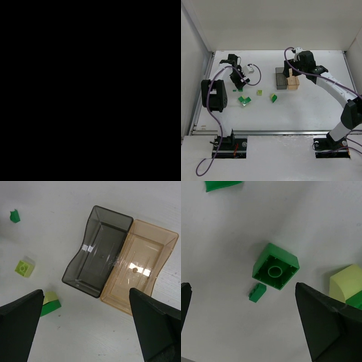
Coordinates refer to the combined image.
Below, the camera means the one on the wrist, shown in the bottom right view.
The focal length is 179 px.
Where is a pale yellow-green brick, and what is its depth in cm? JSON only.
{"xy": [348, 283], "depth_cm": 16.3}
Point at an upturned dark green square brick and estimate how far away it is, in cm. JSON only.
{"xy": [276, 266], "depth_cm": 15.9}
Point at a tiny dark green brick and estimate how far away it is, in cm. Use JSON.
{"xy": [257, 292], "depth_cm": 20.0}
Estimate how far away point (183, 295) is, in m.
0.139
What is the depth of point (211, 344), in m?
0.282
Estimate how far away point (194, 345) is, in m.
0.289
